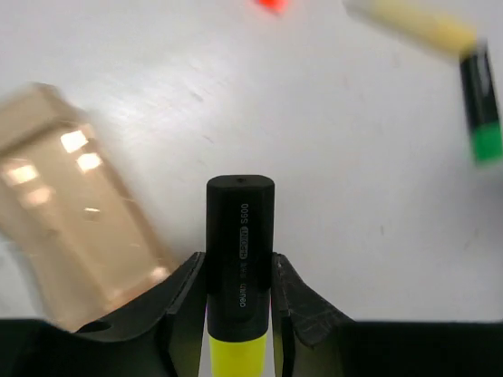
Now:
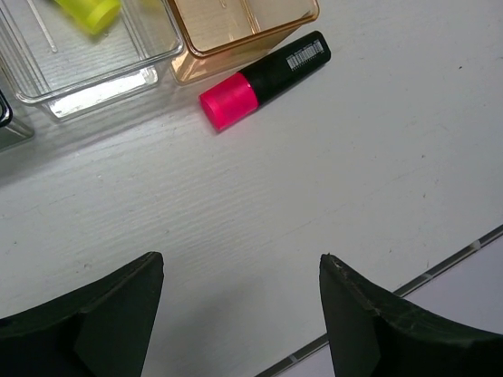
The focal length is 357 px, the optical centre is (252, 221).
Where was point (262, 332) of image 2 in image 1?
out of view
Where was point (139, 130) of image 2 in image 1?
hidden
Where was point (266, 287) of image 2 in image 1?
out of view
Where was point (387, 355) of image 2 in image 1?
on the gripper
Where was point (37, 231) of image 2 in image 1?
out of view
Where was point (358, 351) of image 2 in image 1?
on the gripper
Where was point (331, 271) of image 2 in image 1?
on the gripper
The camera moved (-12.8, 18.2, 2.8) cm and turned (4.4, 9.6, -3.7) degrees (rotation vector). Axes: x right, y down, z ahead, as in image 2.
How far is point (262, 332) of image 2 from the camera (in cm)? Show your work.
In image 1: out of view, so can't triangulate
Depth ≈ 27.6 cm
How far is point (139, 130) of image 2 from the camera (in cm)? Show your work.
In image 1: hidden, so can't triangulate
Depth ≈ 23.2 cm
